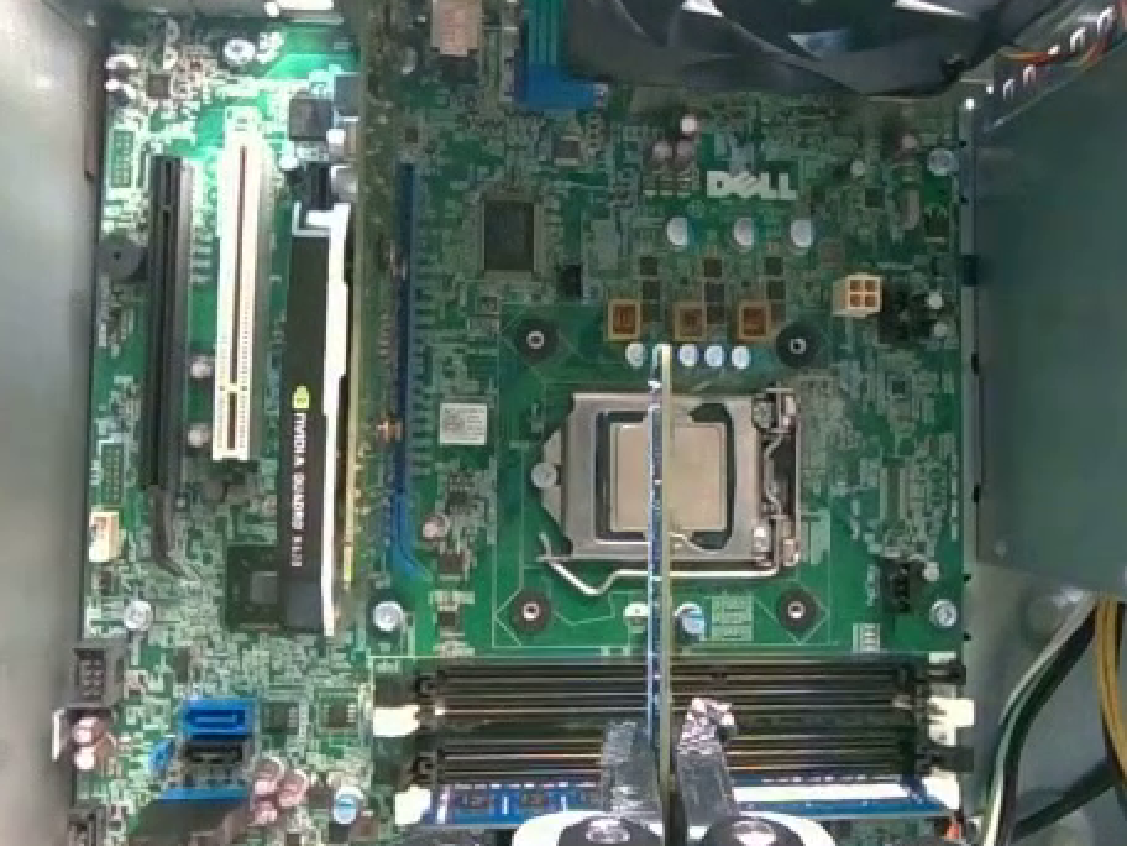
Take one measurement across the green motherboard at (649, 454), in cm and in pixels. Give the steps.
True span ≈ 24.4 cm
Opposite edges: (93, 417), (961, 476)
Span in the image = √((961 − 93)² + (476 − 417)²) = 870 px
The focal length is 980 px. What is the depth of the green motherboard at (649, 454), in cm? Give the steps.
Distance from the camera = focal length × true span / span in the image = 980 × 24.4 / 870 = 27.5 cm
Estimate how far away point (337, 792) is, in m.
0.263
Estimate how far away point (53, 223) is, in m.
0.248
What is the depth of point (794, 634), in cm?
27.9
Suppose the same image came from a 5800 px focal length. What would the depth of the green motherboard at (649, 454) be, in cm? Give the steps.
Distance from the camera = focal length × true span / span in the image = 5800 × 24.4 / 870 = 162.7 cm
